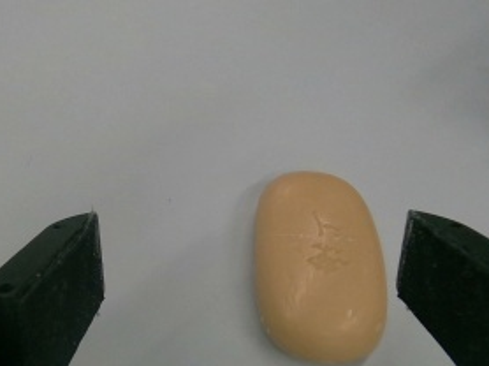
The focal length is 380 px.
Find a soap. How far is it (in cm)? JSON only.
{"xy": [321, 285], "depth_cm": 15.6}
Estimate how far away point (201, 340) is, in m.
0.163
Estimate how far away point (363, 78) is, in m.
0.264
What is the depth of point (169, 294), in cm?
17.3
